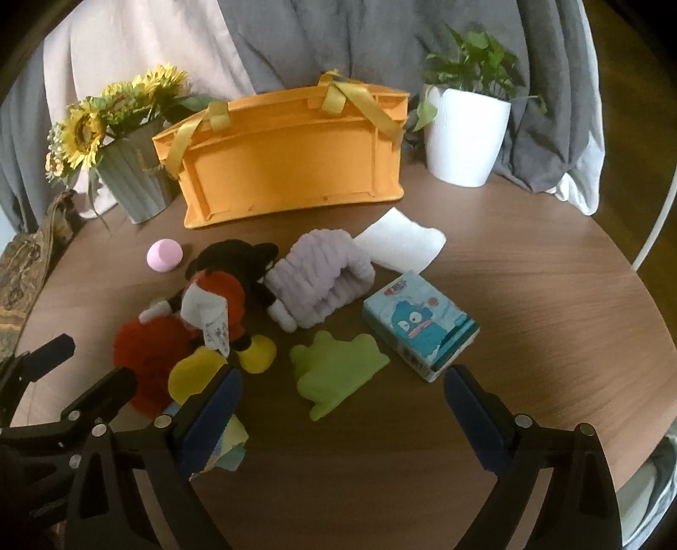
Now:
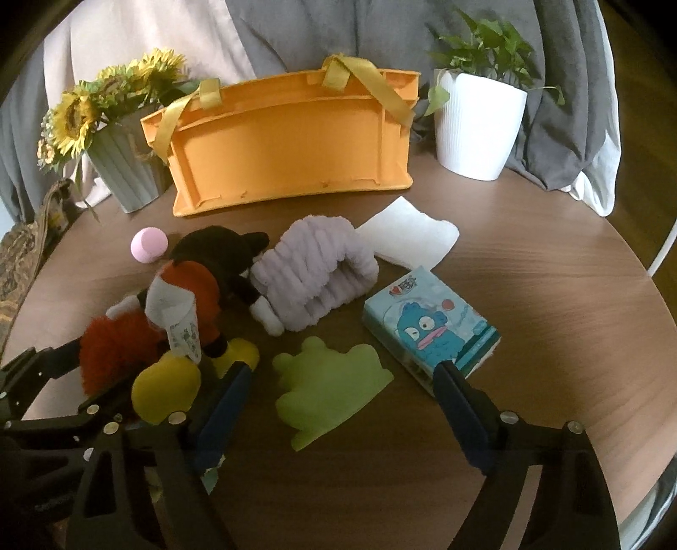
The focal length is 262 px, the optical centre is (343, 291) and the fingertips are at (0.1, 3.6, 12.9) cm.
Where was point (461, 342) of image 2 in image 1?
[444, 332]
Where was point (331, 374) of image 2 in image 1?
[339, 358]
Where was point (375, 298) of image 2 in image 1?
[372, 298]
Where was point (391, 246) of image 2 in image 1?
[385, 253]
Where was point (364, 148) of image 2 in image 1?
[359, 164]
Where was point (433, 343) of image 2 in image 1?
[421, 333]
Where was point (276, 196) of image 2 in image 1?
[280, 209]
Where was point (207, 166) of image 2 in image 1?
[216, 182]
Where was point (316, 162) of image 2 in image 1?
[316, 177]
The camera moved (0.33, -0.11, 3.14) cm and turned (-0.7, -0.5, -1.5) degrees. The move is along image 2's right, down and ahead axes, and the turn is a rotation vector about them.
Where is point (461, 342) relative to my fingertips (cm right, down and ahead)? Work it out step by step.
Match in image 1: (444, 332)
Lens distortion: too large to triangulate
Estimated depth: about 12.6 cm
Right of the camera: about 6.3 cm
Down from the camera: about 2.7 cm
Offset = (right, down, depth) - fingertips = (6.3, 2.7, 12.6) - (0.1, 3.6, 12.9) = (6.2, -0.9, -0.3) cm
Between the fingers? no
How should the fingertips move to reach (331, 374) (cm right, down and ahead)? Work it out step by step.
Match in image 1: (339, 358)
Lens distortion: too large to triangulate
Estimated depth: about 10.1 cm
Right of the camera = (x - centre x) * depth / focal length = (331 - 343) * 10.1 / 262 = -0.5 cm
Down from the camera = (y - centre y) * depth / focal length = (374 - 291) * 10.1 / 262 = 3.2 cm
Offset = (right, down, depth) - fingertips = (-0.5, 3.2, 10.1) - (0.1, 3.6, 12.9) = (-0.6, -0.4, -2.8) cm
Between the fingers? maybe
